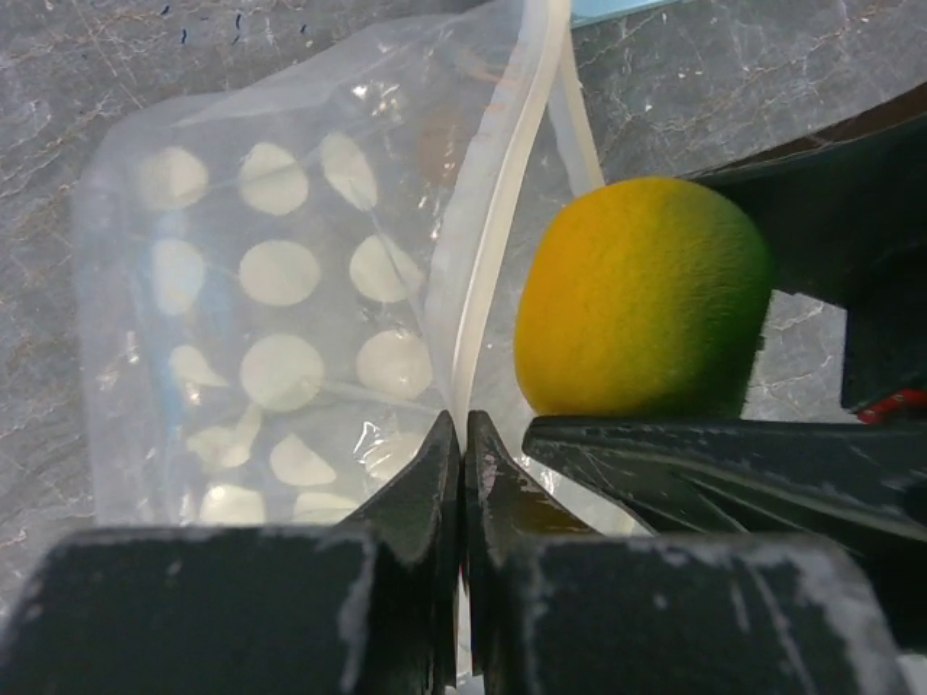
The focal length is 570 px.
Quick one: is the green-yellow toy citrus located at [648, 288] under 4 centimeters wide? Yes or no?
No.
So how far away from us is the green-yellow toy citrus located at [648, 288] in this picture? Round it.
12 centimeters.
